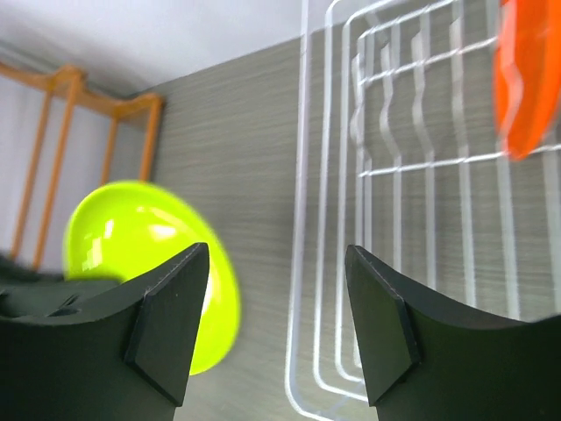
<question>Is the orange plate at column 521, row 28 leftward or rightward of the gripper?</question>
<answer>right</answer>
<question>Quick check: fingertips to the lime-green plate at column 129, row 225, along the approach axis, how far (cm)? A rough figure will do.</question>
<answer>7</answer>
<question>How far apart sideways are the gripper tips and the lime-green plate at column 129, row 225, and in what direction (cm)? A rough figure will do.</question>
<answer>11 left</answer>
